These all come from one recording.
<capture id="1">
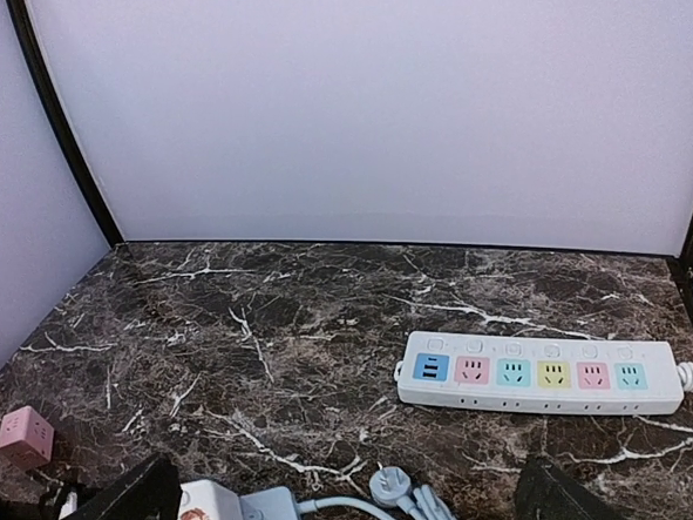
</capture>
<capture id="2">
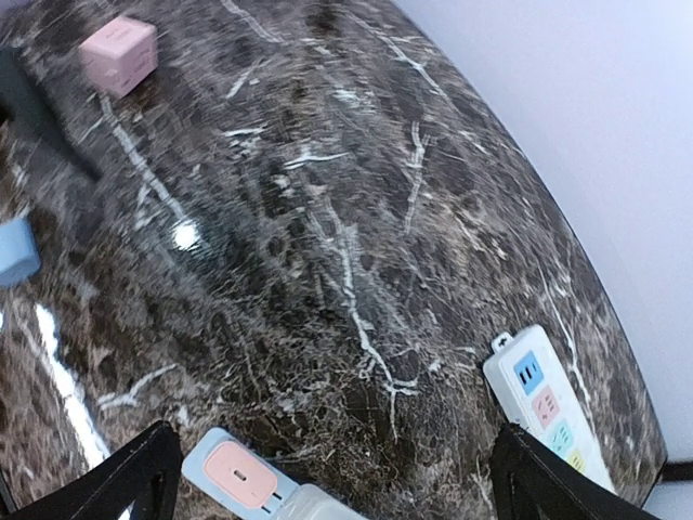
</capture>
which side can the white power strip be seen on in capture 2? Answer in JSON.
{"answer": "right"}
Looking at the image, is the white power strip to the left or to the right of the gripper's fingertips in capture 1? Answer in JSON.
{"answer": "right"}
